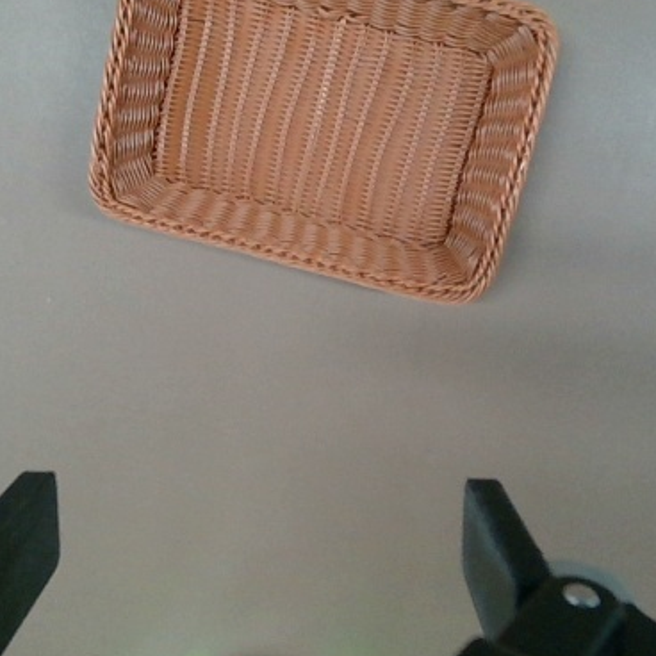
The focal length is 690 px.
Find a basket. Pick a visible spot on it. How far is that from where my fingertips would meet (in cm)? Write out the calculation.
Where the fingertips would meet: at (261, 516), depth ≈ 16.4 cm
Basket: at (318, 109), depth ≈ 60.9 cm
Forward = object depth − fingertip depth = 60.9 − 16.4 = 44.5 cm
Right of the fingertips ≈ 2.2 cm
Down from the fingertips ≈ -19.1 cm
Straight-line distance = √(forward² + right² + down²) = √(44.5² + 2.2² + (-19.1)²) = 48.5 cm
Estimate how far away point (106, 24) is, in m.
0.608
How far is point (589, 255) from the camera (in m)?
0.626
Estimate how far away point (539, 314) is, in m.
0.636
